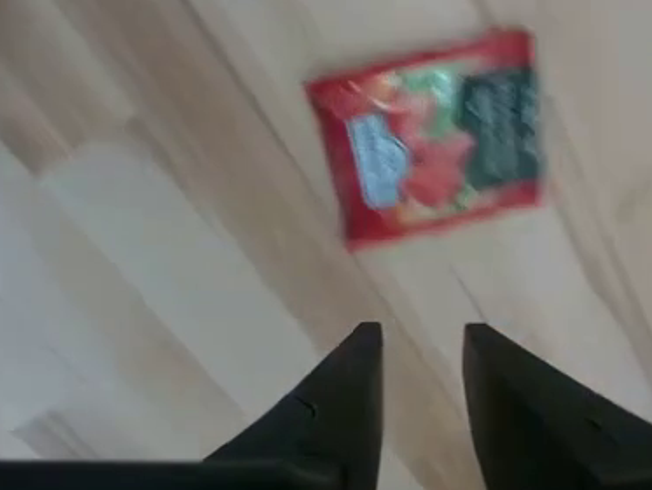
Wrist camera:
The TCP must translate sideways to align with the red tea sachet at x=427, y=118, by 0.9 cm right.
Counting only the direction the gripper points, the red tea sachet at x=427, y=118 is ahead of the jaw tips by 10.3 cm.
